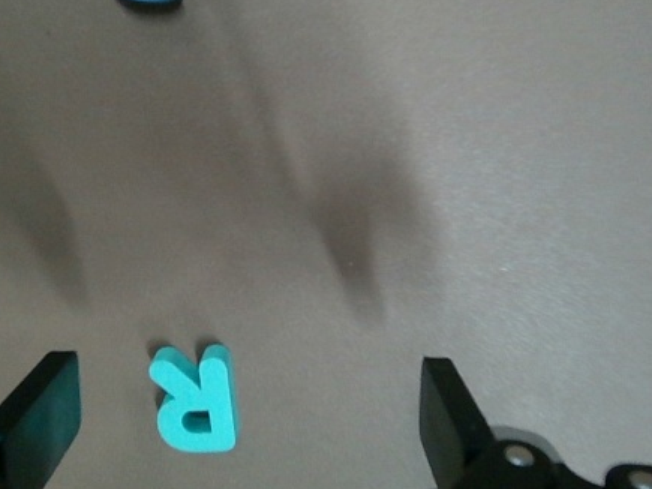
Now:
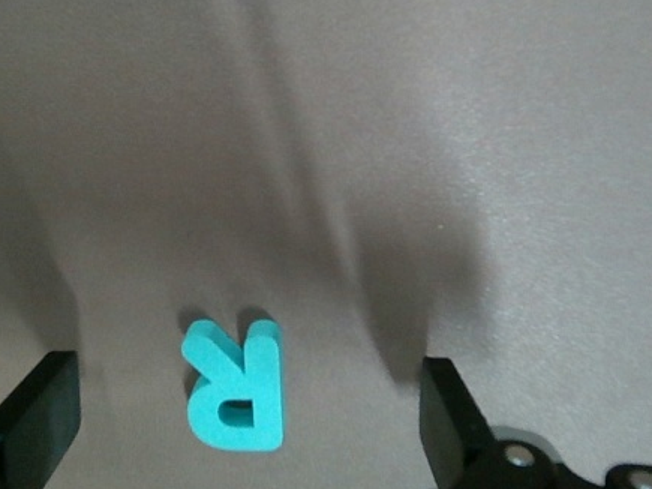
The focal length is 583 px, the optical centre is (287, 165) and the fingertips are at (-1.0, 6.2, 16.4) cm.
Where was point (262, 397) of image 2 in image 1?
[217, 408]
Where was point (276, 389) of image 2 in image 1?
[227, 400]
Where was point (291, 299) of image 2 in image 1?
[237, 325]
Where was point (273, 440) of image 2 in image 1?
[228, 442]
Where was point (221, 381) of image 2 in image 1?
[182, 397]
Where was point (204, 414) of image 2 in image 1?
[171, 424]
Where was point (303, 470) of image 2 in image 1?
[257, 465]
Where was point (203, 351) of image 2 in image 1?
[166, 373]
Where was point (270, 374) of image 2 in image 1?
[221, 389]
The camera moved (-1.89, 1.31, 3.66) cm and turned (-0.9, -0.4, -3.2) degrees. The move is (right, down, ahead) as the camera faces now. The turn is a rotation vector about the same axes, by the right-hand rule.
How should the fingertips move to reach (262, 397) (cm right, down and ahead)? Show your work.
In image 1: (217, 408)
Lens distortion: small
Without the rotation = (217, 408) rotated by (0.9, 0.4, 3.2) degrees = (208, 393)
Shift in x = 208 - 262 = -54 px
Pixels from centre = 208 - 287 = -79 px
Depth = (focal length * move right - pixels from centre * move ahead) / shift = (583 * (-1.89) - (-79) * 3.66) / (-54) = (-1101.87 - (-289.14)) / (-54) = -812.73 / (-54) = 15.1 cm
Right of the camera = (x - centre x) * depth / focal length = (262 - 287) * 15.1 / 583 = -0.6 cm
Down from the camera = (y - centre y) * depth / focal length = (397 - 165) * 15.1 / 583 = 6.0 cm
Offset = (right, down, depth) - fingertips = (-0.6, 6.0, 15.1) - (-1.0, 6.2, 16.4) = (0.4, -0.2, -1.3) cm
Between the fingers? yes
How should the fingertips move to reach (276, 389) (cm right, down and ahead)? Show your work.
In image 1: (227, 400)
Lens distortion: small
Without the rotation = (227, 400) rotated by (0.9, 0.4, 3.2) degrees = (219, 386)
Shift in x = 219 - 276 = -57 px
Pixels from centre = 219 - 287 = -68 px
Depth = (focal length * move right - pixels from centre * move ahead) / shift = (583 * (-1.89) - (-68) * 3.66) / (-57) = (-1101.87 - (-248.88)) / (-57) = -852.99 / (-57) = 15.0 cm
Right of the camera = (x - centre x) * depth / focal length = (276 - 287) * 15.0 / 583 = -0.3 cm
Down from the camera = (y - centre y) * depth / focal length = (389 - 165) * 15.0 / 583 = 5.8 cm
Offset = (right, down, depth) - fingertips = (-0.3, 5.8, 15.0) - (-1.0, 6.2, 16.4) = (0.7, -0.4, -1.4) cm
Between the fingers? yes
